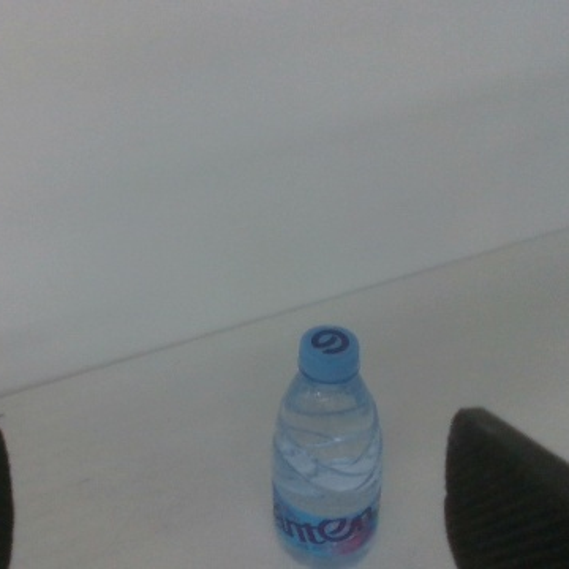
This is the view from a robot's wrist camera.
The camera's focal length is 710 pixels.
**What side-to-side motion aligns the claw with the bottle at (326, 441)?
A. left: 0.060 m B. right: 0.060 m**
B

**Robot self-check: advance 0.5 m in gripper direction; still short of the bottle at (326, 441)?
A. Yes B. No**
B

